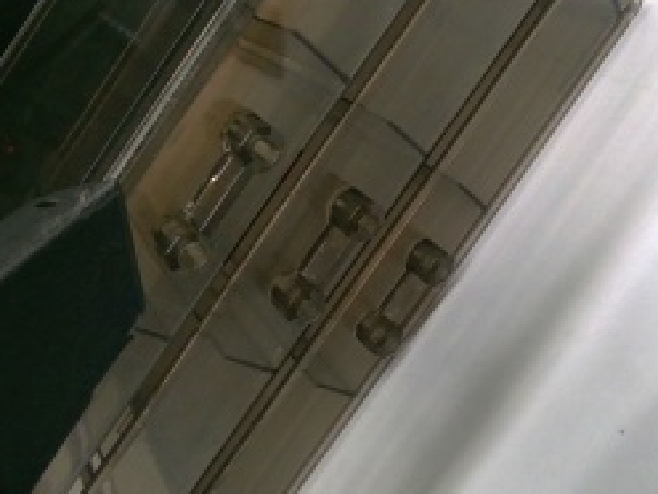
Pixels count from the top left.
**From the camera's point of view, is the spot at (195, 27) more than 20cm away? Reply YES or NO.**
NO

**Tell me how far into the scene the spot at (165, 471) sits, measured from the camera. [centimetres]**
15.3cm

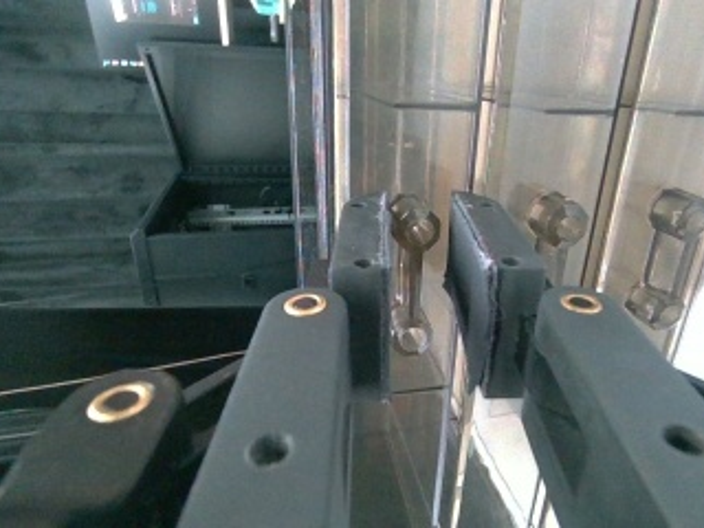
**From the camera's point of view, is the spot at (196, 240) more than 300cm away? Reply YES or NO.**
NO

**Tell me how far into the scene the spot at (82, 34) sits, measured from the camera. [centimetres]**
174.6cm

